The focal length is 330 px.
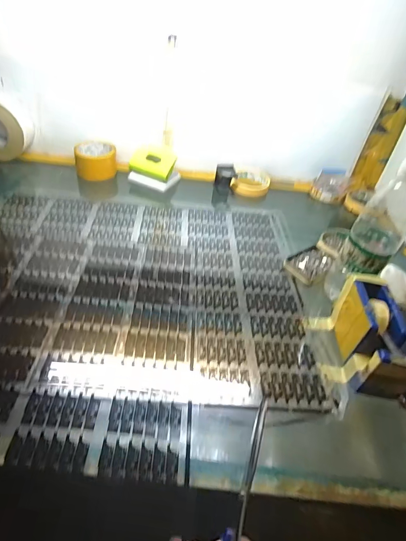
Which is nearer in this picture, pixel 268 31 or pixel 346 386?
pixel 346 386

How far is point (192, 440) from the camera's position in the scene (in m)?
0.357

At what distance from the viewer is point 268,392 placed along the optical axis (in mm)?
404

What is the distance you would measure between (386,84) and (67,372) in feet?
2.625

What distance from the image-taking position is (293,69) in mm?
734

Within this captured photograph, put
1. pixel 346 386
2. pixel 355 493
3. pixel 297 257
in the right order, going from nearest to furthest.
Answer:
pixel 355 493, pixel 346 386, pixel 297 257

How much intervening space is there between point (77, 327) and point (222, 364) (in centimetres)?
19.4

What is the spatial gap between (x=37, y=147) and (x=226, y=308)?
24.53 inches

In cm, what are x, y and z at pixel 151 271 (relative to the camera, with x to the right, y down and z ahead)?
(-8.3, 0.0, 52.6)

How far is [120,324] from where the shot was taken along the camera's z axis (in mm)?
444

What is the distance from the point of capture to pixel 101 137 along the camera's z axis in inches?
32.24

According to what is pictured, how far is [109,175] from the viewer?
0.724m

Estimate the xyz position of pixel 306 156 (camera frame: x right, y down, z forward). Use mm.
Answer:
(257, -287, 815)

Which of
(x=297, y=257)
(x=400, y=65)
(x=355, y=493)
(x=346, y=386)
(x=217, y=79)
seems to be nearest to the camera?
(x=355, y=493)

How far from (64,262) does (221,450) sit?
34.8 centimetres

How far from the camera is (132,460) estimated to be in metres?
0.336

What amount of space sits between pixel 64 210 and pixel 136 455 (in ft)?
1.494

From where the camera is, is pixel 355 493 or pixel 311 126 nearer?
pixel 355 493

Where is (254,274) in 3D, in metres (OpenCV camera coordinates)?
(0.084, 0.005, 0.552)

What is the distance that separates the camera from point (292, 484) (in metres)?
0.351

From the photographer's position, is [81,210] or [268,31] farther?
[268,31]

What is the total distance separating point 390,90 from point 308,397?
0.658 meters

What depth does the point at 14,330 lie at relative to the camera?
0.417 meters
